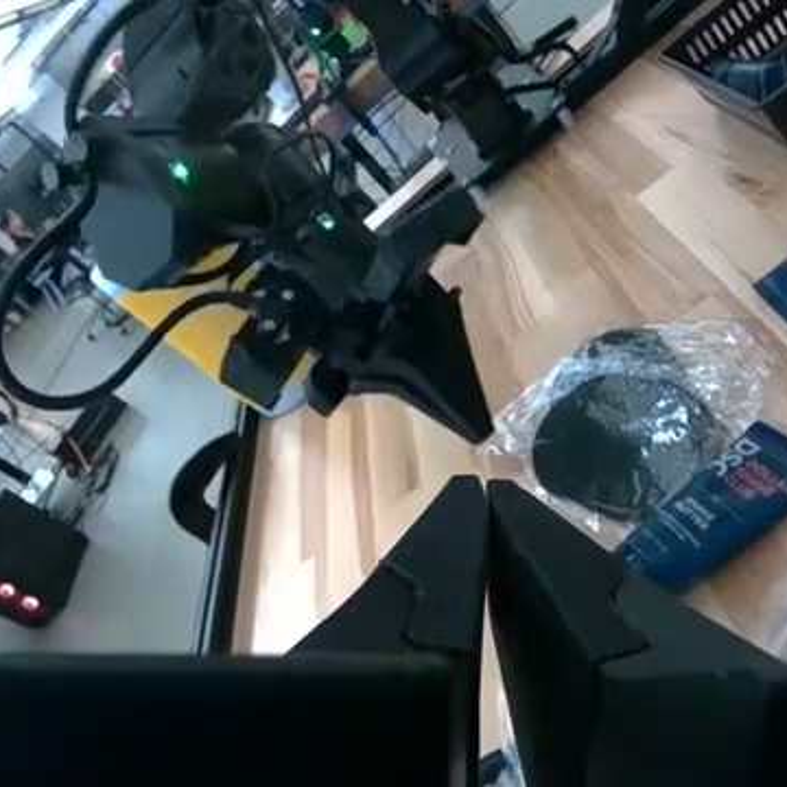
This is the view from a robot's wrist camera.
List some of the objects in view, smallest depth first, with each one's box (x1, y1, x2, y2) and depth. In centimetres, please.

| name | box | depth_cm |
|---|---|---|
| black round object | [531, 328, 728, 522] | 35.4 |
| clear plastic bag | [483, 321, 767, 547] | 35.9 |

